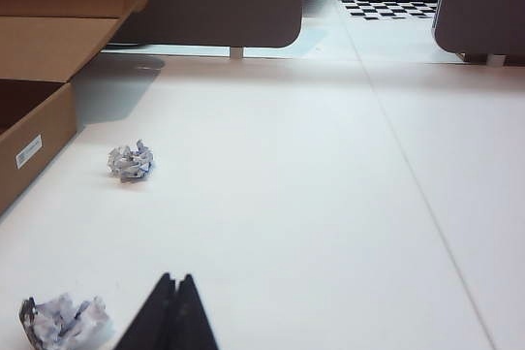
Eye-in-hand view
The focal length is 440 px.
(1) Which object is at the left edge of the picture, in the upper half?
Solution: It is an open cardboard box.
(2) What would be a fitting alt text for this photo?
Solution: Crumpled paper lies on a white tabletop near an open cardboard box, with dark gripper tips at the bottom edge.
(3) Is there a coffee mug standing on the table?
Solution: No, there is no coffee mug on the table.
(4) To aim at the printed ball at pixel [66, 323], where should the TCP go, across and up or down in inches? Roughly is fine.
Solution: left 3, down 6
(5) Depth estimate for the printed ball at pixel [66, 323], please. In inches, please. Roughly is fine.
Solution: 10
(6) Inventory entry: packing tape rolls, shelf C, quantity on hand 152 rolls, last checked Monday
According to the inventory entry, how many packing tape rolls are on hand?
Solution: 152 rolls
